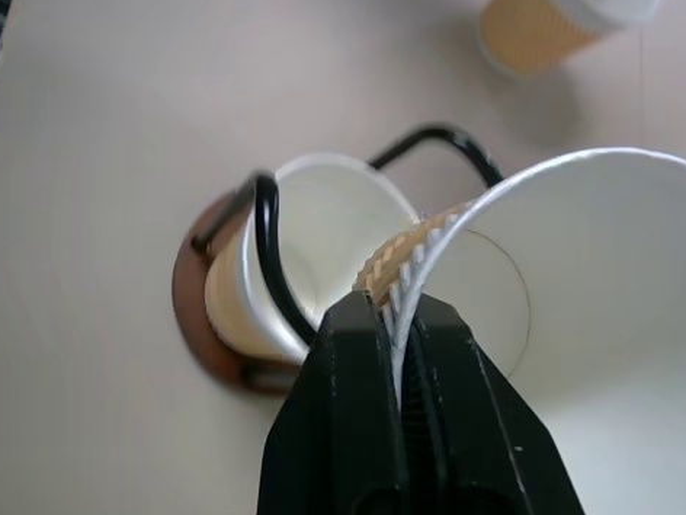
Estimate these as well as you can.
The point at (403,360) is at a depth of 7.6 cm.
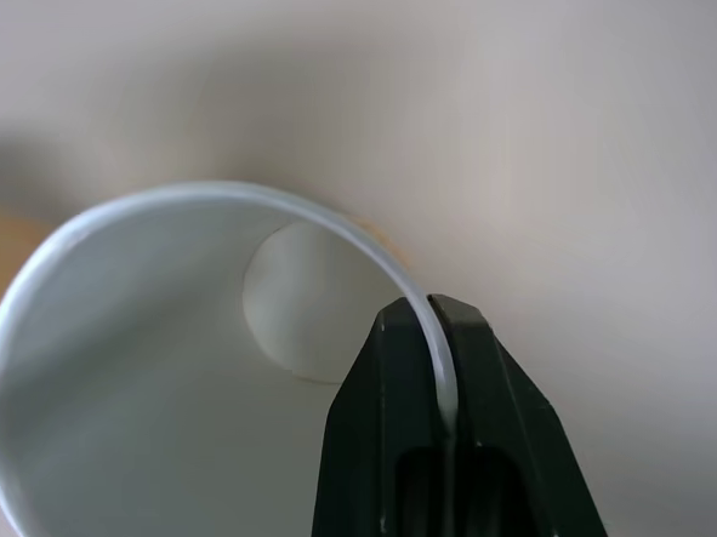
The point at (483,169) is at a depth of 16.4 cm.
